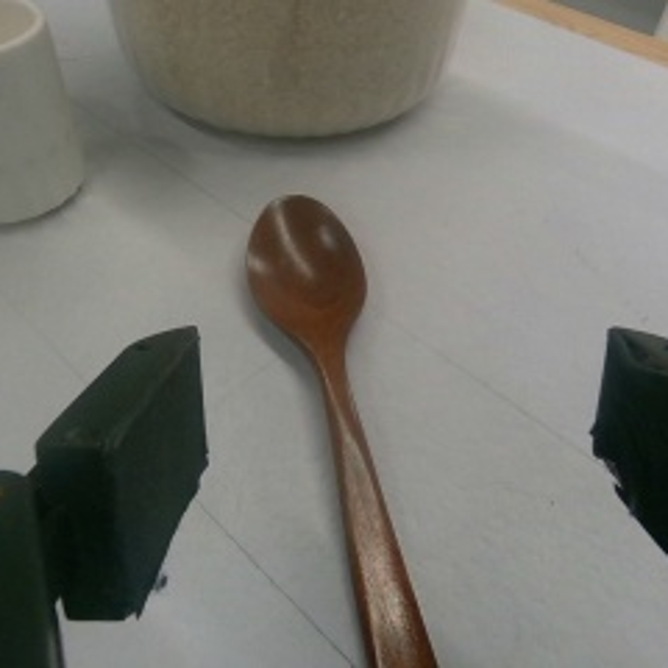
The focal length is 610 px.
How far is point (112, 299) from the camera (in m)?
0.218
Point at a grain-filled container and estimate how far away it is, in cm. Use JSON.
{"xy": [285, 68], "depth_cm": 24.7}
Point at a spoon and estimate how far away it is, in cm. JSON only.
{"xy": [304, 268], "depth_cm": 20.6}
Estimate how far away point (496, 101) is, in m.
0.335
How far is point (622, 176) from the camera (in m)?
0.292
